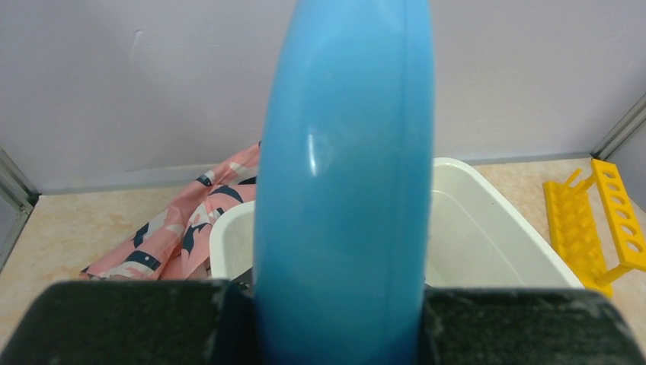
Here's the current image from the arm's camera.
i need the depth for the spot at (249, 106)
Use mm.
About 527 mm.

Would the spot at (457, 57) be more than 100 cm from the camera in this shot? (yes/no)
No.

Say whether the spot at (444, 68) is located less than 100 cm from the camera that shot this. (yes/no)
Yes.

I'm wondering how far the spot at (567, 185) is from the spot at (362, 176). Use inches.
Roughly 29.7 in.

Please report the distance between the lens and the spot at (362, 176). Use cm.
The spot at (362, 176) sits about 6.2 cm away.

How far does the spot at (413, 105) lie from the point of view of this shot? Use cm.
Around 6.4 cm.

